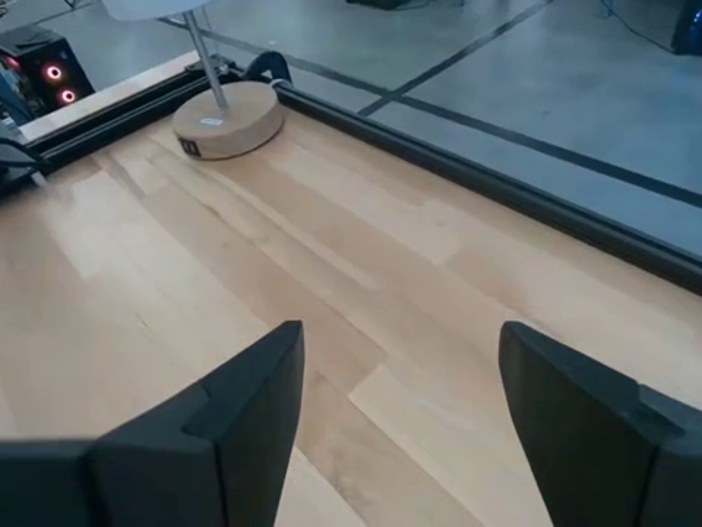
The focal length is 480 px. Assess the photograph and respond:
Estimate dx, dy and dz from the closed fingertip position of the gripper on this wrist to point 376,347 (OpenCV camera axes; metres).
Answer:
(0.007, 0.046, 0.260)

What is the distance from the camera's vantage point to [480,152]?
1.994 metres

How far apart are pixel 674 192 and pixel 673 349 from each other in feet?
5.526

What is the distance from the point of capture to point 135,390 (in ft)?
1.228

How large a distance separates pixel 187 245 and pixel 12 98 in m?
1.539

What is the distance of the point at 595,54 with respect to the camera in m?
2.452

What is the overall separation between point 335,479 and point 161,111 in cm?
58.9

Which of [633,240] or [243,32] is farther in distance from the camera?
[243,32]

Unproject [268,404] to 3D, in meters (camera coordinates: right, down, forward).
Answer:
(-0.012, 0.021, 0.072)

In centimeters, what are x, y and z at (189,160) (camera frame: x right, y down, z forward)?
(-20.2, -12.9, 59.9)

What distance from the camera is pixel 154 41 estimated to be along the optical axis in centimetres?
324.1

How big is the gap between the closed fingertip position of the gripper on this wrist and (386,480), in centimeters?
22.4

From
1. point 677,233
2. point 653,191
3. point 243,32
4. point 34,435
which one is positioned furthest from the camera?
point 243,32

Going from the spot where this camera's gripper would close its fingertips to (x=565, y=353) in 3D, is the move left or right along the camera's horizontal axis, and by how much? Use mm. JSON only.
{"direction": "right", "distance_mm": 25}

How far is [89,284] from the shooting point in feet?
1.534

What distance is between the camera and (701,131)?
1.910 meters

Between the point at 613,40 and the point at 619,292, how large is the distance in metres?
2.779

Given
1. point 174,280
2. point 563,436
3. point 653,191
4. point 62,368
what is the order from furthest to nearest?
point 653,191 > point 174,280 > point 62,368 > point 563,436

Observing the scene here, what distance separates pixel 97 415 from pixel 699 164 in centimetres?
213.4

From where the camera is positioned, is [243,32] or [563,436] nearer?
[563,436]

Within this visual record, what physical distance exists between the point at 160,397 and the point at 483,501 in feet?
0.802

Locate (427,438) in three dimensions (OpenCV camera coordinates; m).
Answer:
(0.051, 0.116, 0.314)

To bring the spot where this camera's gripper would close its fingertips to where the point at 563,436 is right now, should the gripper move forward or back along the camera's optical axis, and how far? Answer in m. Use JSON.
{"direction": "back", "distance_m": 0.029}

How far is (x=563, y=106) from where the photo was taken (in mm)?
2171

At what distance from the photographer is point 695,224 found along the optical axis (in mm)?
1570

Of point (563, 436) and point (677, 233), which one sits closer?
point (563, 436)

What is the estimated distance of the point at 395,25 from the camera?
3036mm
